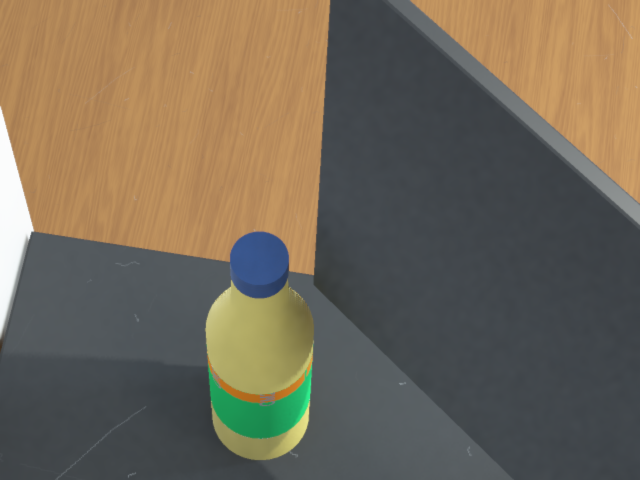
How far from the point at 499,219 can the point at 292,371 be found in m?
0.263

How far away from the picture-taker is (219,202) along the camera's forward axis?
186.1 centimetres

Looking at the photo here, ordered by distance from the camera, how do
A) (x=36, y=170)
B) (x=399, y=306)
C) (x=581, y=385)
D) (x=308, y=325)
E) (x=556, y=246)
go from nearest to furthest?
1. (x=556, y=246)
2. (x=581, y=385)
3. (x=399, y=306)
4. (x=308, y=325)
5. (x=36, y=170)

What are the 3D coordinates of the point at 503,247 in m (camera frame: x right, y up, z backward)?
(0.079, -0.003, -0.770)

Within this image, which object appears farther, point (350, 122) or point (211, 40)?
point (211, 40)

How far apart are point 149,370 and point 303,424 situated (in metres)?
0.108

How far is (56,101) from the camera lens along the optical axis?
6.256 feet

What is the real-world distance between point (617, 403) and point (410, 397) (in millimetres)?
350

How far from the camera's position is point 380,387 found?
112.9 cm

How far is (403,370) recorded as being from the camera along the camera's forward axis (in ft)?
3.213

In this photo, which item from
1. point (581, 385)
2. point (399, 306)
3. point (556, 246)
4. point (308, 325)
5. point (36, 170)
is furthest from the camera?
point (36, 170)

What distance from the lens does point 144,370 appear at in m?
1.129

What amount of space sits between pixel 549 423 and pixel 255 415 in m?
0.225

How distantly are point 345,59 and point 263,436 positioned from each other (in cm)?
35.8

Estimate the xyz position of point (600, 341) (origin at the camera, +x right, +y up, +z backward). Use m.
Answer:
(0.118, -0.043, -0.757)

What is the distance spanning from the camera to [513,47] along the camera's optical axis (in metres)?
1.951

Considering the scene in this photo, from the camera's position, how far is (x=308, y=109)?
1.911 meters

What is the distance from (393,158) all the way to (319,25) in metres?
1.174

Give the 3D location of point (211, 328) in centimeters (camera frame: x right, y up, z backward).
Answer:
(-5.9, -4.8, -98.4)

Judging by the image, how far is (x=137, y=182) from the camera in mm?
1868

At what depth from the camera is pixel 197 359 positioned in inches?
44.63

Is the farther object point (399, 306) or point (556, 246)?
point (399, 306)

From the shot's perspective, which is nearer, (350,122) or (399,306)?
(350,122)
